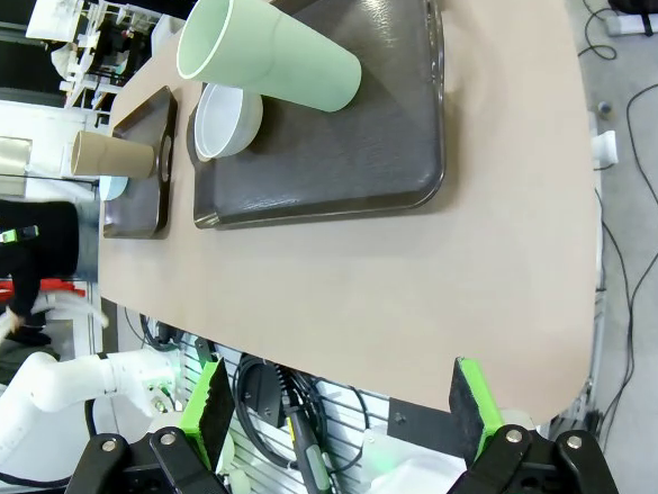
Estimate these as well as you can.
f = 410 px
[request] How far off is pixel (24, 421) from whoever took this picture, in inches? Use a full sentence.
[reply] Pixel (24, 421) has a depth from the camera of 27.4 inches.
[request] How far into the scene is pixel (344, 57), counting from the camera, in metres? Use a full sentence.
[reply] Pixel (344, 57) appears at a camera distance of 0.355 metres.
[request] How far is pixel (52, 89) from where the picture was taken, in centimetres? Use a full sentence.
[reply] The camera is separated from pixel (52, 89) by 329.0 centimetres.
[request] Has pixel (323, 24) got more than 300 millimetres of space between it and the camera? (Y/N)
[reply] Y
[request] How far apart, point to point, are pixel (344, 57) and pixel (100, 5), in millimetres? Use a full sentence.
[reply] The Euclidean distance from pixel (344, 57) to pixel (100, 5) measures 3371 millimetres.
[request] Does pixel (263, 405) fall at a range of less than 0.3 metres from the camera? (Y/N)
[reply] N
